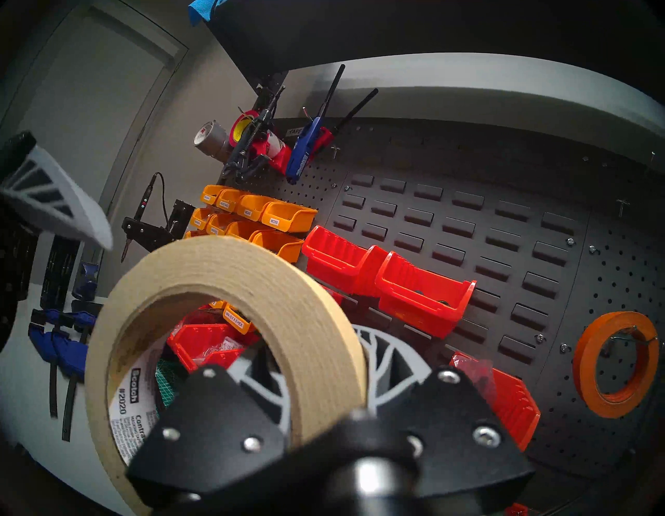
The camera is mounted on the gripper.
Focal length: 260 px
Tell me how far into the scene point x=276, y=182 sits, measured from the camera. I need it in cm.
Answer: ~69 cm
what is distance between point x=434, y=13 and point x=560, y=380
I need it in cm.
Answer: ~67 cm
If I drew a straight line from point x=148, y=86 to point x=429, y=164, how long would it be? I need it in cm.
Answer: ~230 cm
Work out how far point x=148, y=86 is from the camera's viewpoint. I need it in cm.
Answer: ~166 cm
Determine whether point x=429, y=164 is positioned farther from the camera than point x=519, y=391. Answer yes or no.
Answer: Yes
